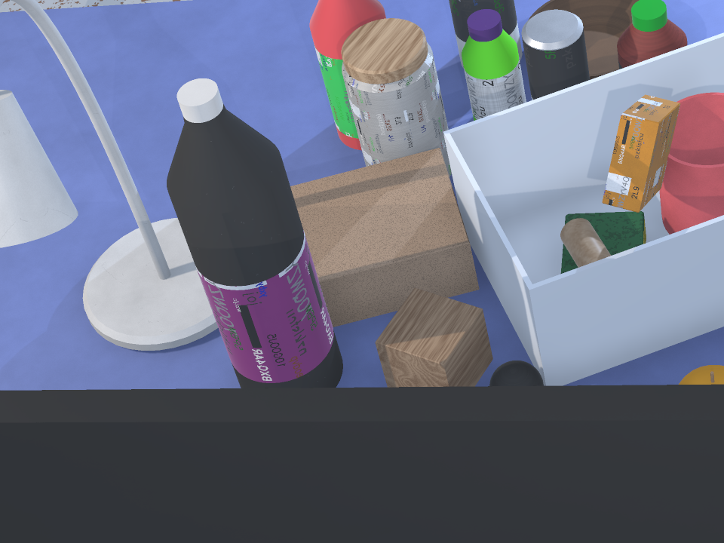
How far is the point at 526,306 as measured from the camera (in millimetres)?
1352

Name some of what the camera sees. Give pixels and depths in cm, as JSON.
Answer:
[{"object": "cube", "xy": [434, 343], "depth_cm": 136.9}, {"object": "bottle", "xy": [250, 247], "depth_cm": 129.5}]

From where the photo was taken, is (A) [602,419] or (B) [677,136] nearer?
(A) [602,419]

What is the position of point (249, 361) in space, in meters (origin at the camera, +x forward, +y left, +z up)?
(1.391, 0.090, -0.072)

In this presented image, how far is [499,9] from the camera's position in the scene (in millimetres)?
1623

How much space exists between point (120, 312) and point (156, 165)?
207 millimetres

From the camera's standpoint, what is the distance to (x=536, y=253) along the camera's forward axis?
1.499 meters

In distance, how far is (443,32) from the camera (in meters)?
1.736

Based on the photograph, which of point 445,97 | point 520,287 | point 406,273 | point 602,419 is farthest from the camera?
point 445,97

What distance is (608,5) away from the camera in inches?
66.55

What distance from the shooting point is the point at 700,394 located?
2.535ft

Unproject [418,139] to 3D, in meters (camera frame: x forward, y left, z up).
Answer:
(1.527, -0.049, 0.115)

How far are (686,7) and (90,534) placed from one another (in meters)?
0.991

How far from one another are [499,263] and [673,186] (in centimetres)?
16.0

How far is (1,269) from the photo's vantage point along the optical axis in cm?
161.8

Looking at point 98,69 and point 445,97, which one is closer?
point 445,97

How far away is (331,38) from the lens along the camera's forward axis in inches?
60.85

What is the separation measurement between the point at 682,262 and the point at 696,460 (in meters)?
0.573
